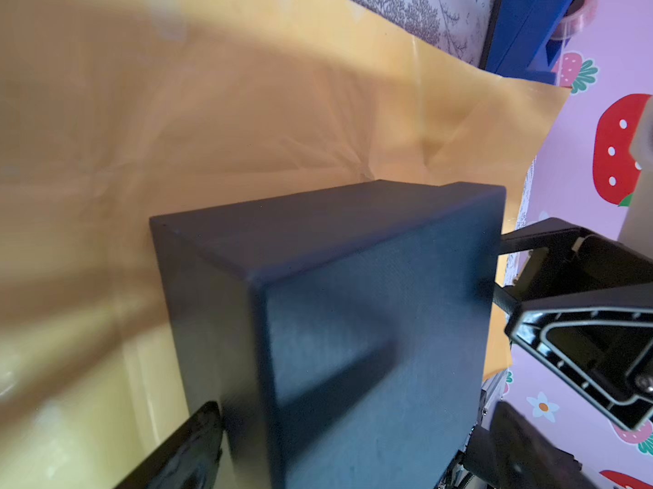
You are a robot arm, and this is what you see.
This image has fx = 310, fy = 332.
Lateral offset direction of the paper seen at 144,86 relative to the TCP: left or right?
left

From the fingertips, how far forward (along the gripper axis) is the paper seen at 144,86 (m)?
approx. 0.048 metres

